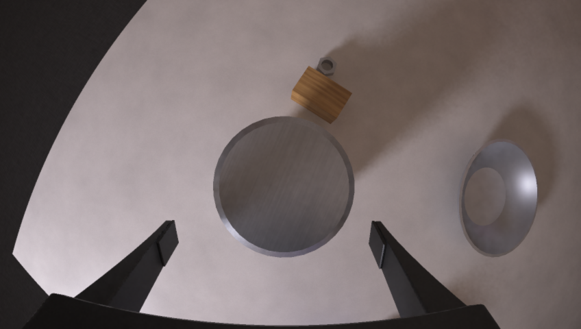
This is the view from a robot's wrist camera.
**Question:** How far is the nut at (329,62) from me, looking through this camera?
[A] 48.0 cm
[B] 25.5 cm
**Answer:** [B]

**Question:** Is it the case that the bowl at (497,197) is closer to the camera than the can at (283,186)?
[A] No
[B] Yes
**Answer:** [A]

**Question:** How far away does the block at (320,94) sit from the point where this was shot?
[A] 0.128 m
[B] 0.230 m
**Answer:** [B]

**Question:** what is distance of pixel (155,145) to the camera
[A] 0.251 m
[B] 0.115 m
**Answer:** [A]

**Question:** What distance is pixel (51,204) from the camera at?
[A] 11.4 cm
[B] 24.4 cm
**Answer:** [B]

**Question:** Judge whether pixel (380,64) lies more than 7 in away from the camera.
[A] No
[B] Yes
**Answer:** [B]

